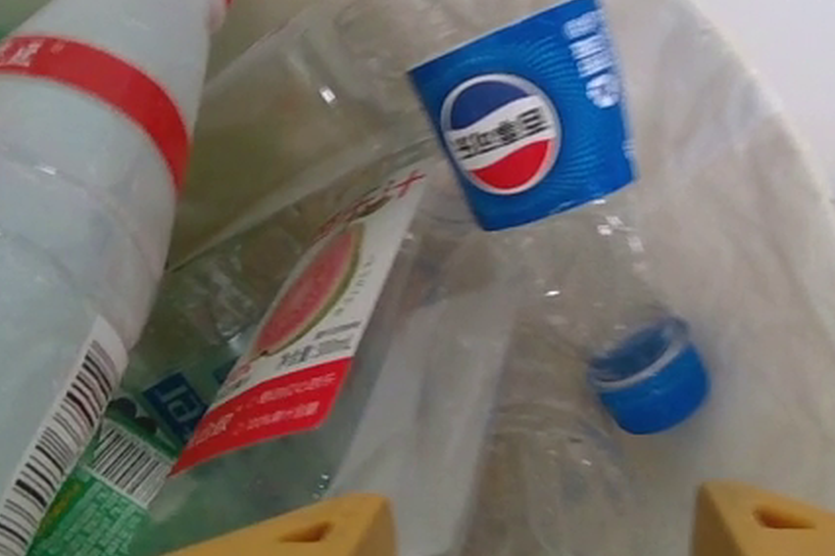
[request] If the photo is cropped starting at the upper edge, would the blue Pepsi label at pixel x=520, y=130 be removed before the red watermelon label at pixel x=294, y=345?
[reply] Yes.
[request] Shifting the gripper to the camera's right: is that moving closer to the red watermelon label at pixel x=294, y=345?
[reply] No.
[request] Pick the item nearer the photo's left edge: the green label at pixel x=79, y=531 or the blue Pepsi label at pixel x=520, y=130?
[reply] The green label.
[request] To move the view from the green label at pixel x=79, y=531 over to the blue Pepsi label at pixel x=520, y=130, should the camera pan left or right?
[reply] Right.
[request] From the camera's view, if the gripper moved a little leftward, would the space between it and the red watermelon label at pixel x=294, y=345 get smaller or larger?
[reply] Smaller.
